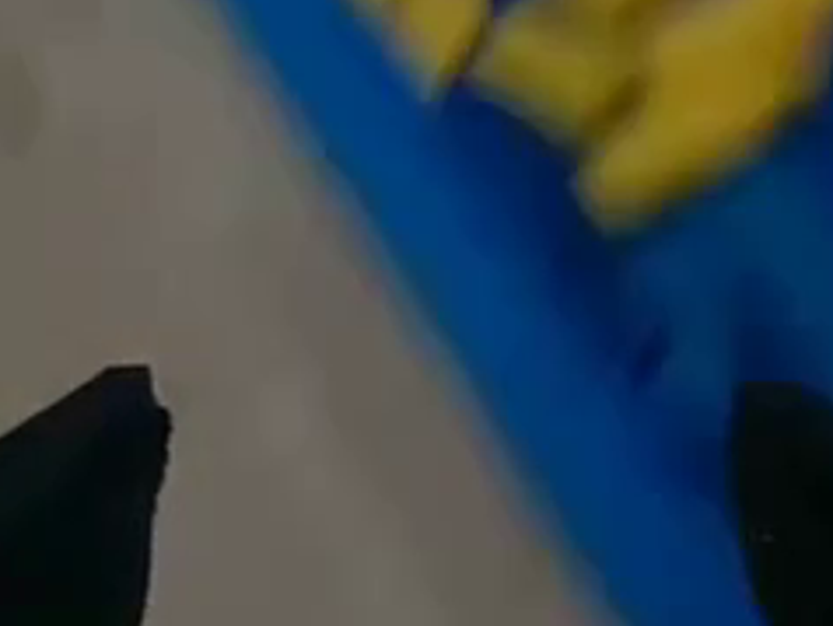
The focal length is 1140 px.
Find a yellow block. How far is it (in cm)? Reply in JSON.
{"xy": [554, 71], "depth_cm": 41.0}
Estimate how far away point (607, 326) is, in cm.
36.9
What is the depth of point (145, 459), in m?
0.098
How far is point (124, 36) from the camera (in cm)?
50.2
